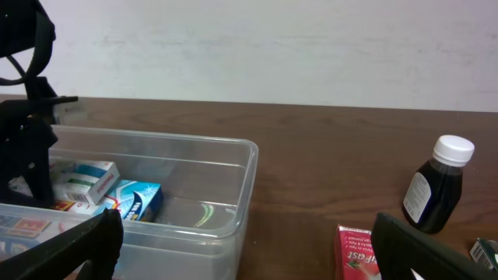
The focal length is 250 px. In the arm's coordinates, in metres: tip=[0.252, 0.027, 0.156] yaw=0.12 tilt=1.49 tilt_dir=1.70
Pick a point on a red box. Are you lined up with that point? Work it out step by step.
Red box: pixel (356, 267)
Going straight down, the gripper lands: below the image
Gap right in the image ≈ 0.089 m
Gap up in the image ≈ 0.073 m
Image right, in the arm's axes = (cos(yaw), sin(yaw)) = (cos(0.12), sin(0.12)) = (0.993, 0.120)
Image up, in the arm's axes = (-sin(yaw), cos(yaw)) = (-0.120, 0.993)
Move = gap right × image right + gap up × image up = 0.089 × (0.993, 0.120) + 0.073 × (-0.120, 0.993) = (0.080, 0.083) m
New position = tip + move = (0.252, 0.027) + (0.080, 0.083) = (0.332, 0.110) m
Length of the move = √(0.080² + 0.083²) = 0.115 m
Lined up (within 0.02 m)? 0.115 ≥ 0.02, so no
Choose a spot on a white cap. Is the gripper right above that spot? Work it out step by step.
White cap: pixel (454, 148)
Going straight down, the gripper lands: below the image
Gap right in the image ≈ 0.198 m
Gap up in the image ≈ 0.145 m
Image right, in the arm's axes = (cos(yaw), sin(yaw)) = (cos(0.12), sin(0.12)) = (0.993, 0.120)
Image up, in the arm's axes = (-sin(yaw), cos(yaw)) = (-0.120, 0.993)
Move = gap right × image right + gap up × image up = 0.198 × (0.993, 0.120) + 0.145 × (-0.120, 0.993) = (0.179, 0.168) m
New position = tip + move = (0.252, 0.027) + (0.179, 0.168) = (0.431, 0.195) m
Length of the move = √(0.179² + 0.168²) = 0.245 m
Lined up (within 0.02 m)? 0.245 ≥ 0.02, so no
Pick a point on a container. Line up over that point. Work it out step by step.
Container: pixel (185, 247)
Going straight down, the gripper lands: below the image
Gap right in the image ≈ -0.051 m
Gap up in the image ≈ 0.059 m
Image right, in the arm's axes = (cos(yaw), sin(yaw)) = (cos(0.12), sin(0.12)) = (0.993, 0.120)
Image up, in the arm's axes = (-sin(yaw), cos(yaw)) = (-0.120, 0.993)
Move = gap right × image right + gap up × image up = -0.051 × (0.993, 0.120) + 0.059 × (-0.120, 0.993) = (-0.058, 0.052) m
New position = tip + move = (0.252, 0.027) + (-0.058, 0.052) = (0.194, 0.079) m
Length of the move = √((-0.058)² + 0.052²) = 0.078 m
Lined up to begin with (within 0.02 m)? 0.078 ≥ 0.02, so no
